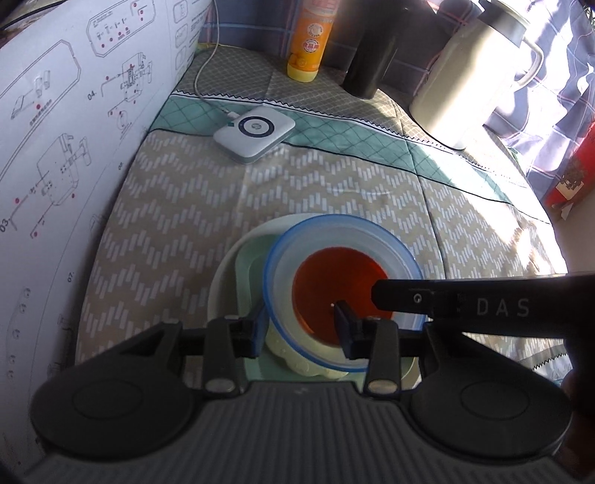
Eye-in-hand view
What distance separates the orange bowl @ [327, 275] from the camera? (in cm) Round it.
16 cm
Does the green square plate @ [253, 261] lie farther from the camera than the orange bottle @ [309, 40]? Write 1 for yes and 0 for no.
0
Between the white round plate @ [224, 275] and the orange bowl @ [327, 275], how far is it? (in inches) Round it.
3 in
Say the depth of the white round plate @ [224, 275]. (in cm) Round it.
21 cm
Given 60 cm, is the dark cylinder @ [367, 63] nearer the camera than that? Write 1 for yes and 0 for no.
1
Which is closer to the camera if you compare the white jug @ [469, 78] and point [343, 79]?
The white jug @ [469, 78]
